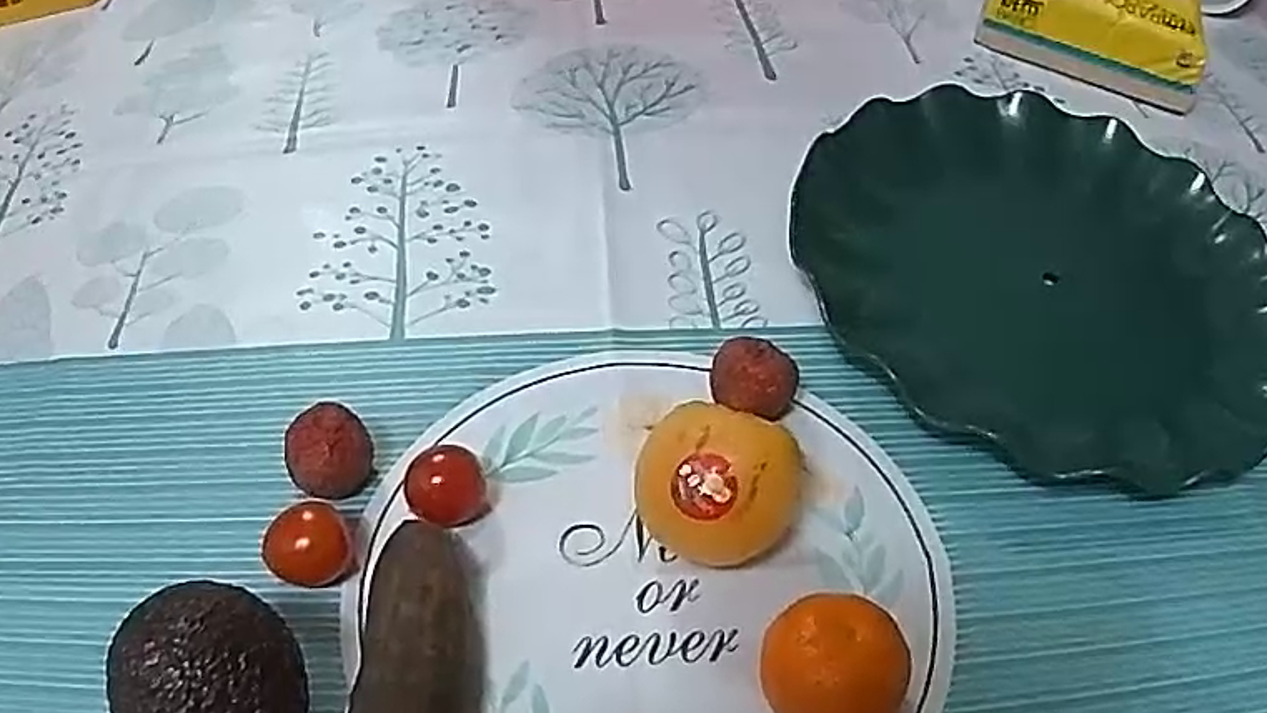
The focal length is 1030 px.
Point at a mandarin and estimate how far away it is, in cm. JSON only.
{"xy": [833, 667], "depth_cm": 27.8}
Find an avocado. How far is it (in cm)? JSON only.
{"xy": [207, 685], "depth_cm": 24.9}
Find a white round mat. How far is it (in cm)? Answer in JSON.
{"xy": [648, 627], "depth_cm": 32.1}
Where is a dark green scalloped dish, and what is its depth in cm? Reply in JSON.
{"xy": [1049, 292], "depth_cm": 40.6}
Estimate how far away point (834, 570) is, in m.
0.33
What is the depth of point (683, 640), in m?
0.32
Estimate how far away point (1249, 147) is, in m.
0.50
